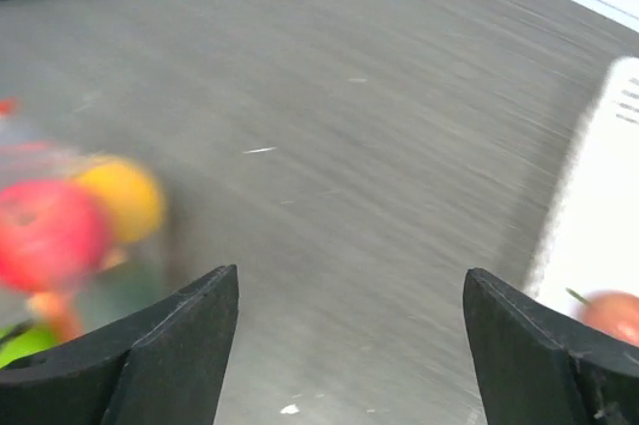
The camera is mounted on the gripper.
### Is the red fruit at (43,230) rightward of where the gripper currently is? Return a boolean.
false

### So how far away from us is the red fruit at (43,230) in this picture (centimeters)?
29.9

